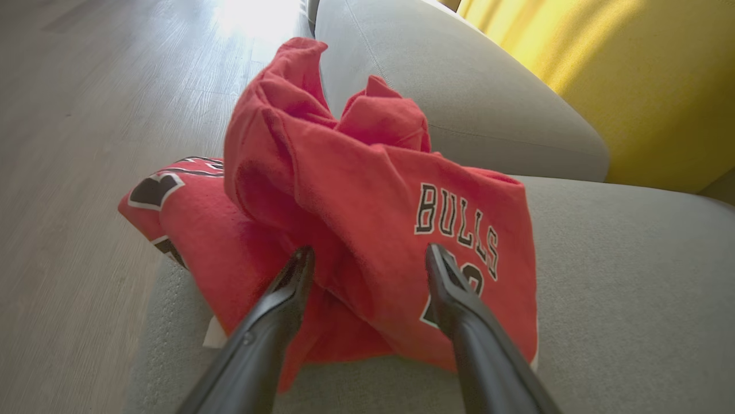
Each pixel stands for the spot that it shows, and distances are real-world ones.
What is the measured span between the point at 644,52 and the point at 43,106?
4.824 feet

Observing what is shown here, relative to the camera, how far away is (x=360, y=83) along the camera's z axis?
58.4cm

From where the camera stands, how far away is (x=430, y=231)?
0.140 metres

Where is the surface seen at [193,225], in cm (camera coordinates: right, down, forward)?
(-7.2, 0.7, 11.9)

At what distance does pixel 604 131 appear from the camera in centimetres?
63.6

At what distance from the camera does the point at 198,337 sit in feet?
0.560

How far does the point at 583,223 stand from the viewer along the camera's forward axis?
1.049 ft

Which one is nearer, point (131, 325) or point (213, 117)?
point (131, 325)

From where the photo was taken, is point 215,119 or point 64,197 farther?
point 215,119

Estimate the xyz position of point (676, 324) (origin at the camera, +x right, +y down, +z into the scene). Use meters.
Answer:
(0.279, 0.105, 0.246)

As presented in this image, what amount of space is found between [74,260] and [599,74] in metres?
1.157

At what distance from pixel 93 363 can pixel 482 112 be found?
727 millimetres

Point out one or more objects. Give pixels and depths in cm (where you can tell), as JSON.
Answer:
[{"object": "yellow cushion", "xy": [631, 87], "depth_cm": 59.5}, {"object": "clothing", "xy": [367, 229]}]

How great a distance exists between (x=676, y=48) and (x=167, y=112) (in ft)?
4.079

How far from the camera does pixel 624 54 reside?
0.611m

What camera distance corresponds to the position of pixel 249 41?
1.317m

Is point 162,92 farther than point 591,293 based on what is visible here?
Yes

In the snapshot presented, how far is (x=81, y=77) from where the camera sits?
0.851m
